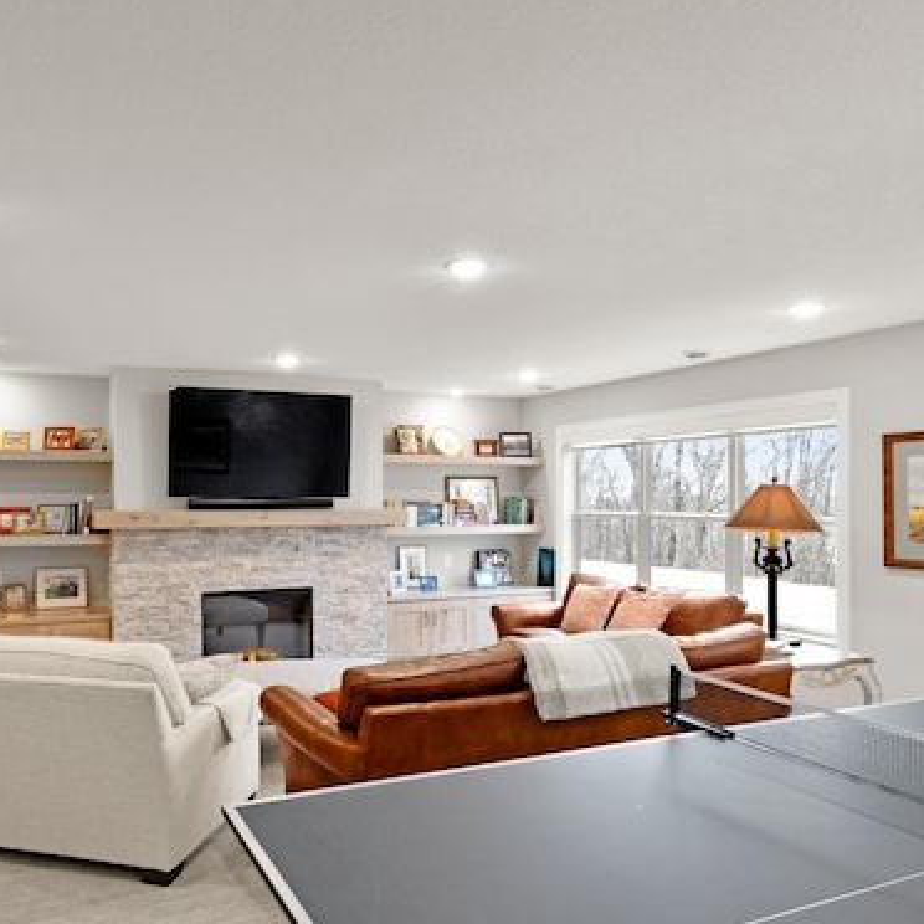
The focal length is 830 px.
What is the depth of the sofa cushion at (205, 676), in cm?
354.6
